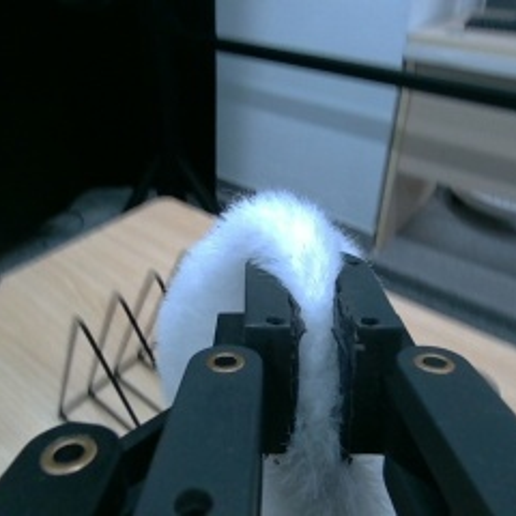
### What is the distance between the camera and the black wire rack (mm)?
around 512 millimeters

